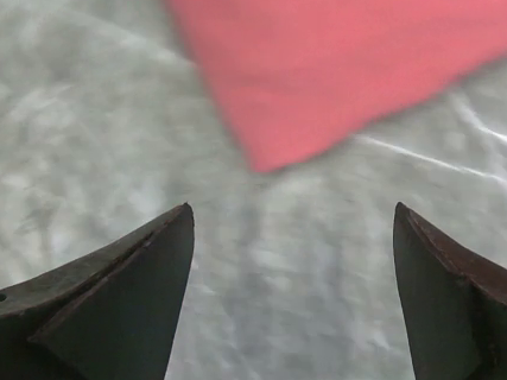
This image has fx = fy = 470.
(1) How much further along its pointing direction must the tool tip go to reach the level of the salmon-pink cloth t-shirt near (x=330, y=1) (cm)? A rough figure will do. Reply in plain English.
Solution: Around 9 cm forward.
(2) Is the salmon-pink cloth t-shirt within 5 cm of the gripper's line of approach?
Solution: Yes
